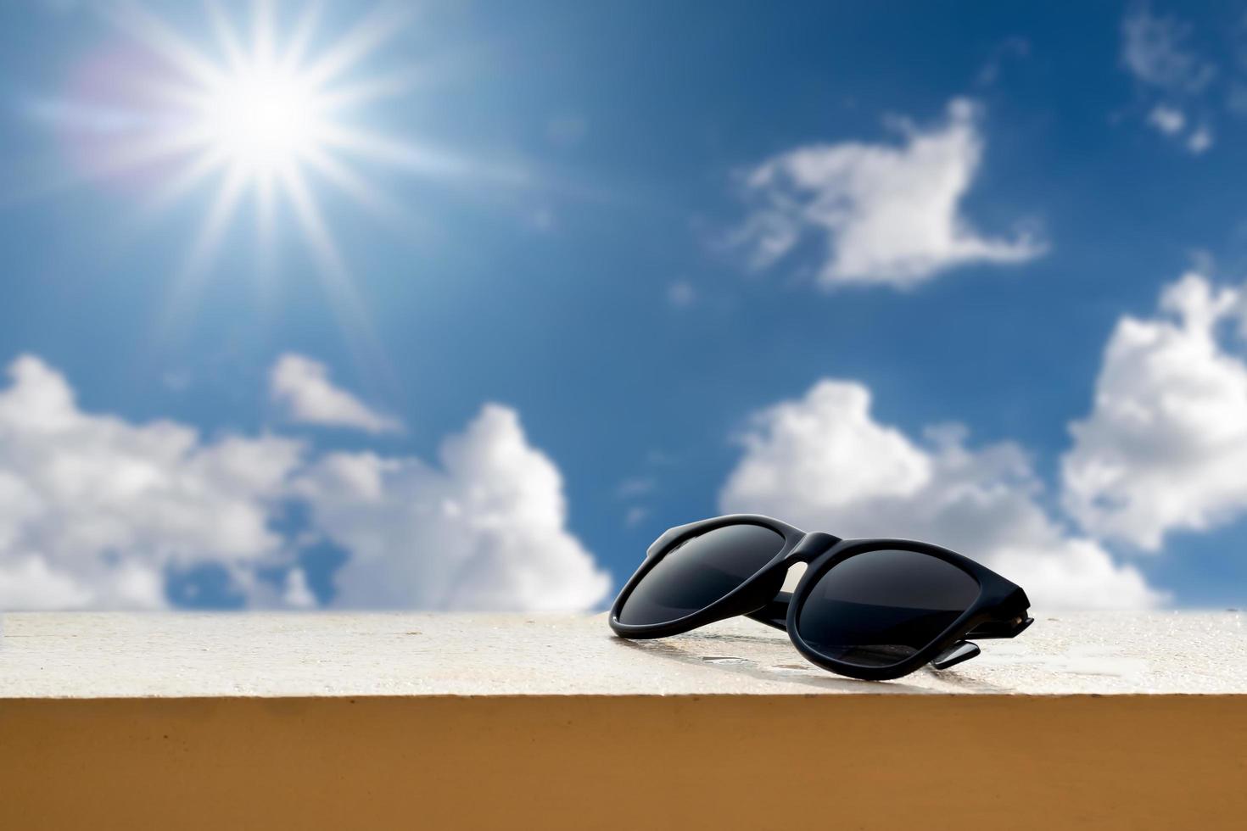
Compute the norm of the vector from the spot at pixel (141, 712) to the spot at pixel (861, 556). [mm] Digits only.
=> 208
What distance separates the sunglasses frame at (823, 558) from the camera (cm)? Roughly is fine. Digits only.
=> 38
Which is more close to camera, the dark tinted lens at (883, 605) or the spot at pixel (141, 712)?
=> spot at pixel (141, 712)
